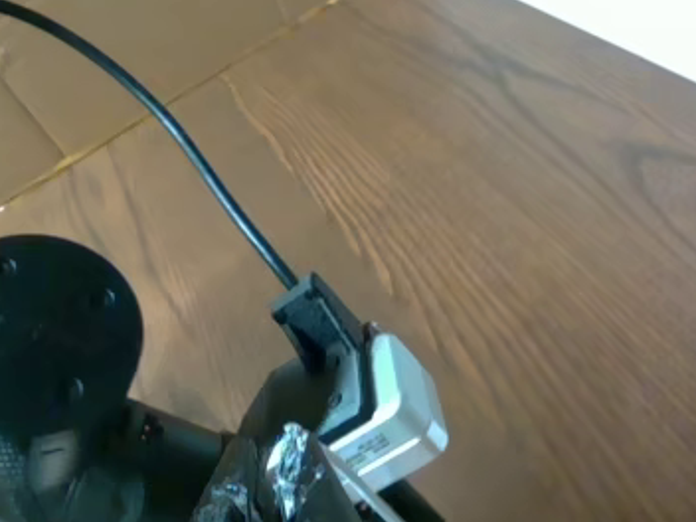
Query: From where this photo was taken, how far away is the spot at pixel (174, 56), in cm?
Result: 89.3 cm
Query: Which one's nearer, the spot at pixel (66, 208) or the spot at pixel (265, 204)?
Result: the spot at pixel (265, 204)
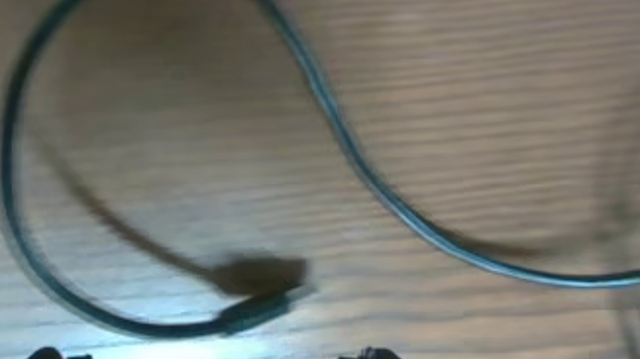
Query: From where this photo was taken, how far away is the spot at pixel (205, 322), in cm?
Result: 21.1 cm
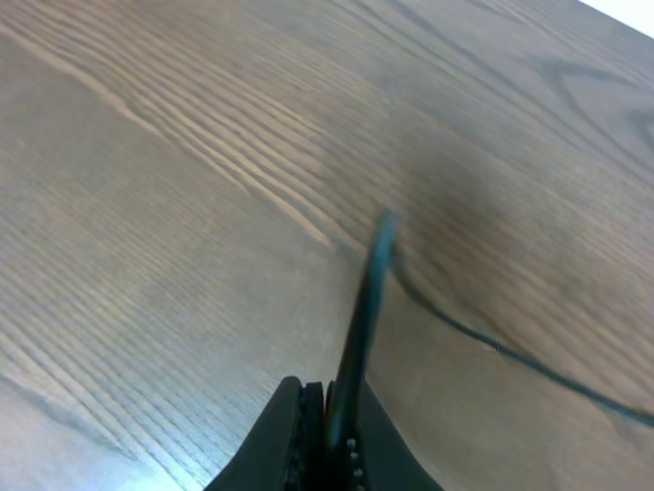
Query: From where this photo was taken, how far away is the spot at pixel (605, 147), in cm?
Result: 36.6 cm
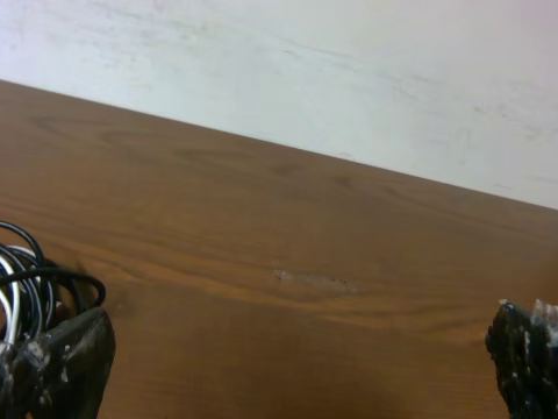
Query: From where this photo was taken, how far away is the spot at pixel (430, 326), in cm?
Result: 34.2 cm
